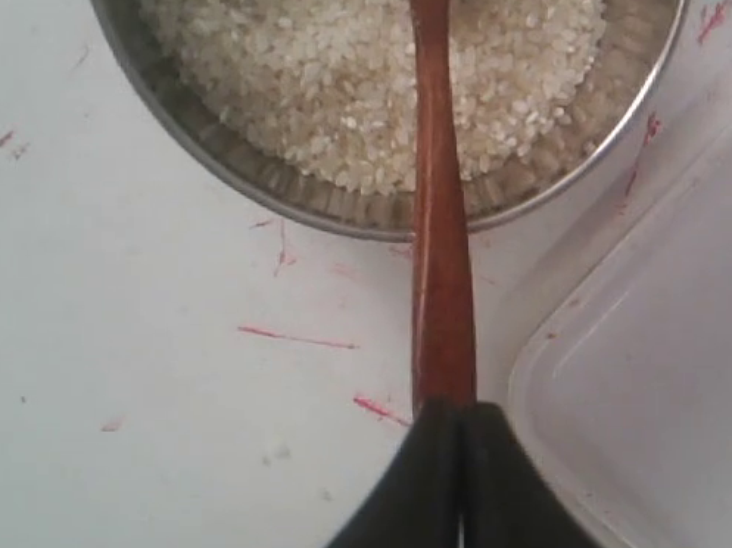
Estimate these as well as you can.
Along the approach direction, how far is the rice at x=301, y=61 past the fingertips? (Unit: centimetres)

That'd be 9.8 cm.

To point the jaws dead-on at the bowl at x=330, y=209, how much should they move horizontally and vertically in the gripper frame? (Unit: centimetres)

The alignment correction needed for the bowl at x=330, y=209 in the gripper frame is 3.0 cm to the left and 2.9 cm up.

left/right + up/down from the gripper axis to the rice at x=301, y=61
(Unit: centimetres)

Move the gripper 3.9 cm to the left and 6.2 cm up.

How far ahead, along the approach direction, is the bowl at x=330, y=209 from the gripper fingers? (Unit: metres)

Estimated 0.073 m.

